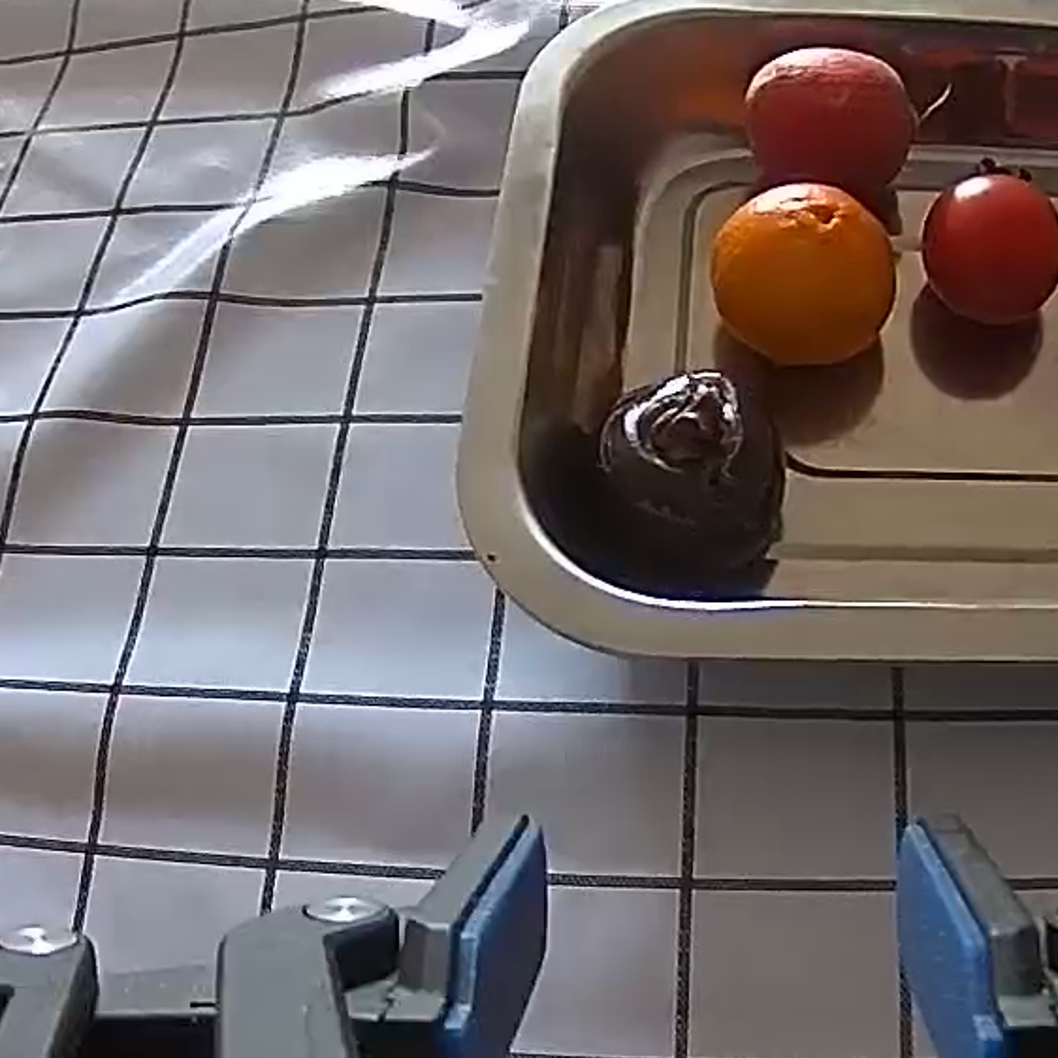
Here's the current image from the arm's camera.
Suppose a gap were cut just big enough for the dark round fruit seen at (691, 462) to drop through. Could the steel tray seen at (994, 496) be dropped through it? Answer: no
Which of the dark round fruit seen at (691, 462) or the steel tray seen at (994, 496) would be the wrong answer to 'which is smaller in real life?' Answer: the steel tray
If the image were mistakenly rotated 180 degrees, which side of centre would the steel tray seen at (994, 496) land on, left or right? Answer: left
Which half, top or bottom, does the dark round fruit seen at (691, 462) occupy after the frame is given a three-quarter turn clockwise? Answer: top
